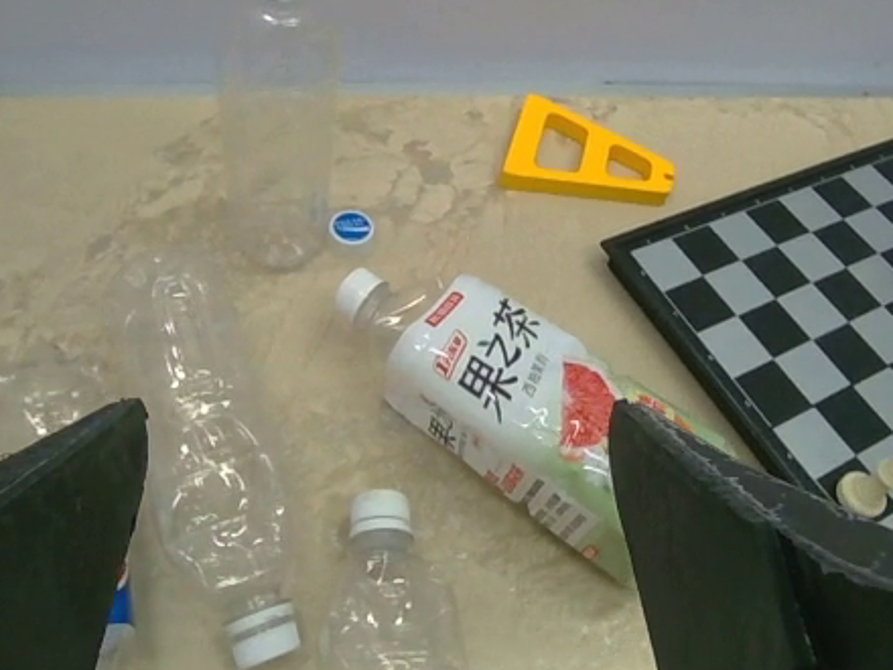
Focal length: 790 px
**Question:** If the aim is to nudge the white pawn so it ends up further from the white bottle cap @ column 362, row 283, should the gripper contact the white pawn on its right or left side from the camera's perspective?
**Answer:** left

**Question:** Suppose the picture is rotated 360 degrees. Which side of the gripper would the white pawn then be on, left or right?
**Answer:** right

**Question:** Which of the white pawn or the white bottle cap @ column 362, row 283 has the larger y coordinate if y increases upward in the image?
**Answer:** the white bottle cap

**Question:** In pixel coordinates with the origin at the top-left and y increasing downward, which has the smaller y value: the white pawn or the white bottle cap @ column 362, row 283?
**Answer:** the white bottle cap

